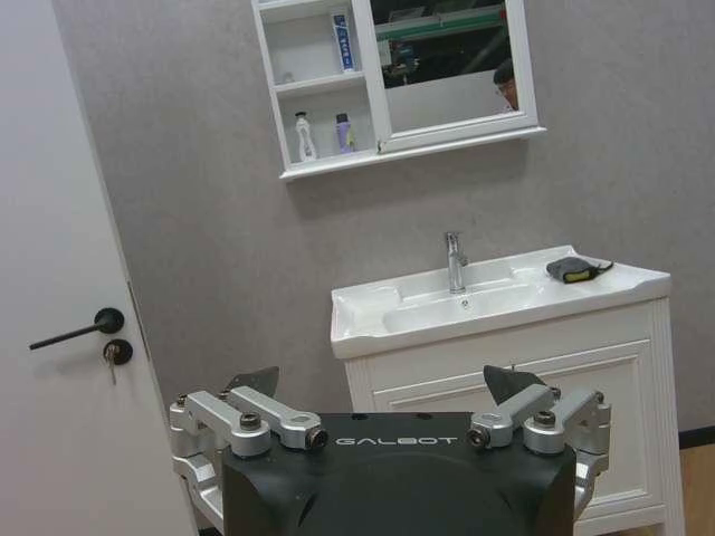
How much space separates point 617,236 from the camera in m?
0.310

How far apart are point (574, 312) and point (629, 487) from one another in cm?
11.5

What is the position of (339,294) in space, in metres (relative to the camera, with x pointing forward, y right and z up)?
(0.298, -0.015, -0.014)

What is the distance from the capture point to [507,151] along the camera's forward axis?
0.975ft

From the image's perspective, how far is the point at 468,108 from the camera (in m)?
0.283

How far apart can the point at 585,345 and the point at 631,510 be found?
10.1 cm

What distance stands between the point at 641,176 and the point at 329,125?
218 millimetres

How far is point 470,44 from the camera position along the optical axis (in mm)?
278

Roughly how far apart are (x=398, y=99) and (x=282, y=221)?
109mm

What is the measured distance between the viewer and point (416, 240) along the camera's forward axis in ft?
0.999

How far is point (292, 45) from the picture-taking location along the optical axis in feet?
0.914

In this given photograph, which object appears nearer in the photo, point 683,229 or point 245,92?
point 245,92

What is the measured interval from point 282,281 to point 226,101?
12.2 centimetres

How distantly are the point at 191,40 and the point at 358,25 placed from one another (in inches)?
4.09

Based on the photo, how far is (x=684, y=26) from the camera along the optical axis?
0.944 ft

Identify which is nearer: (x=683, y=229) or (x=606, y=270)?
(x=606, y=270)

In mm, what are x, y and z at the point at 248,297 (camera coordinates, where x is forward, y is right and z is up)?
(300, -77, -17)

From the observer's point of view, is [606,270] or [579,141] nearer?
[606,270]

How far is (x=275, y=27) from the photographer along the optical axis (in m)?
0.272

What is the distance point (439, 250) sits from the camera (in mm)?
302

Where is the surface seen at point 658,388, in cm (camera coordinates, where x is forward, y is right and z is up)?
(25.3, 17.2, -6.7)
